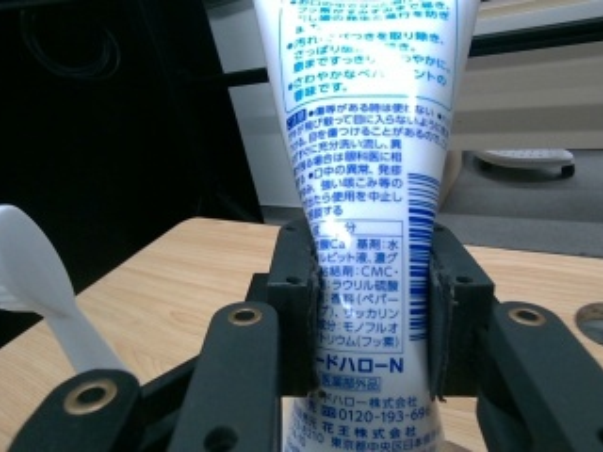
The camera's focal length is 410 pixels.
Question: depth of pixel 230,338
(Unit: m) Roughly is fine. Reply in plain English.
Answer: From the lens, pixel 230,338 is about 0.07m away.

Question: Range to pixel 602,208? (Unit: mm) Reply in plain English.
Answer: Pixel 602,208 lies at roughly 1335mm from the camera.

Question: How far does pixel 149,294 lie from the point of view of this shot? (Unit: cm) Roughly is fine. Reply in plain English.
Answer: The estimated depth of pixel 149,294 from the camera is 48cm.

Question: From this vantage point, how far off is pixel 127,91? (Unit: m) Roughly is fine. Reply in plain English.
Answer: Measured from the camera, pixel 127,91 is 1.21m away.

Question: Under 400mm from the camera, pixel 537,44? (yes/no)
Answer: no

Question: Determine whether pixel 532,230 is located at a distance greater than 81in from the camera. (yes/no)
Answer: no

